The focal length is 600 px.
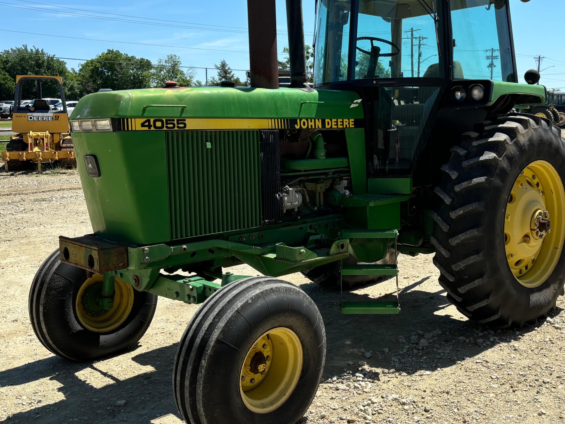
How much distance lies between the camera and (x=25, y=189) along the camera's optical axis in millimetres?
12488

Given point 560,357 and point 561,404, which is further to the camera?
point 560,357

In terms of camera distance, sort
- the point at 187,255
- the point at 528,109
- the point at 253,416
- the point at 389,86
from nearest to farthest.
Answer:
the point at 253,416, the point at 187,255, the point at 389,86, the point at 528,109

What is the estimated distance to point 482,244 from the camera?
433 cm

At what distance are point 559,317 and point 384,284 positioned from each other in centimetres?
178

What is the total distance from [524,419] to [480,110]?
2.78m

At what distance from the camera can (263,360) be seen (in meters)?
3.46

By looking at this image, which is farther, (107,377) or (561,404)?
(107,377)

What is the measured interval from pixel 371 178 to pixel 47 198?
8165 mm

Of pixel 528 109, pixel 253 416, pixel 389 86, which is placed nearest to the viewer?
pixel 253 416

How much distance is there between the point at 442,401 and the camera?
3661 millimetres

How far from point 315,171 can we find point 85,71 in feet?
216

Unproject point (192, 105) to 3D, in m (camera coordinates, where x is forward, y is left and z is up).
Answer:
(3.73, 0.55, 0.66)

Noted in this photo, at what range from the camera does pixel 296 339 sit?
136 inches

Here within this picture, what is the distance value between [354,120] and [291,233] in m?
1.04

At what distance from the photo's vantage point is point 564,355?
166 inches

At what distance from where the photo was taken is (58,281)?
4353 mm

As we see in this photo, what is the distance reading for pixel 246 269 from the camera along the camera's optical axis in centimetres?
650

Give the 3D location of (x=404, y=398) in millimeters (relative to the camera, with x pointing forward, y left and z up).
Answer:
(3723, -759, -1155)

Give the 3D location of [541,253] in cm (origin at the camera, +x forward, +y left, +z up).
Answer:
(526, -234, -38)

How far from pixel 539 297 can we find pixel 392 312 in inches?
57.1

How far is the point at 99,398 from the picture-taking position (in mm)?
4042

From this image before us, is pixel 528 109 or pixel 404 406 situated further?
pixel 528 109
